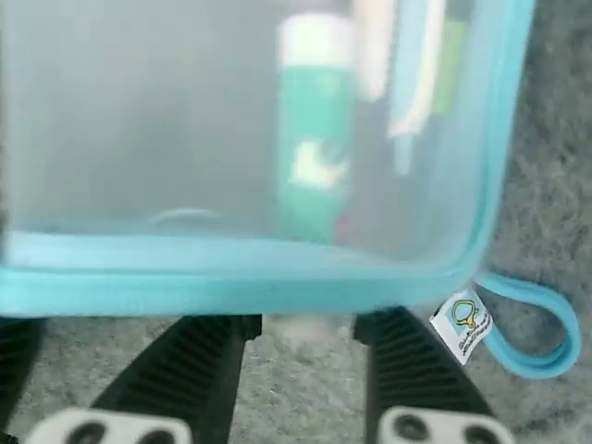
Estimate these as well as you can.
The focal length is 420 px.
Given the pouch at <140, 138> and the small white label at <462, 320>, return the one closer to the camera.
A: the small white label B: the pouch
B
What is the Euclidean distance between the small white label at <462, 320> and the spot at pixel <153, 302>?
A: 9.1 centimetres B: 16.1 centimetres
B
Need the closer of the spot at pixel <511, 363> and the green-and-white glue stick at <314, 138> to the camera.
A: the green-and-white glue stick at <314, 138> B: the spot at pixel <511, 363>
A
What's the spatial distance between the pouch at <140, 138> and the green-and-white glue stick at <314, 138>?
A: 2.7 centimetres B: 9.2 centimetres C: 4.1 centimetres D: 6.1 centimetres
D
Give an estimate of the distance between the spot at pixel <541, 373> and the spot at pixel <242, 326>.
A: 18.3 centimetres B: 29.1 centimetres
A
